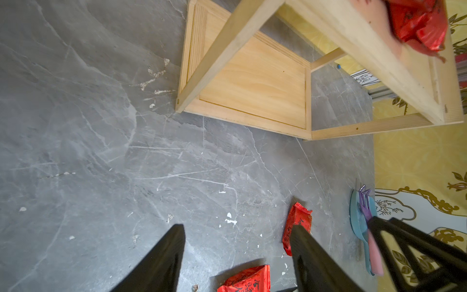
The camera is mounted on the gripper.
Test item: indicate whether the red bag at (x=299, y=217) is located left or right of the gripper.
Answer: Right.
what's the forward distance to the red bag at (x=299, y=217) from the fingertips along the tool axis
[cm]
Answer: Roughly 17.0 centimetres.
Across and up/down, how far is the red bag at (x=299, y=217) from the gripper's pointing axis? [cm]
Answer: Right by 13.2 centimetres; down by 19.2 centimetres.
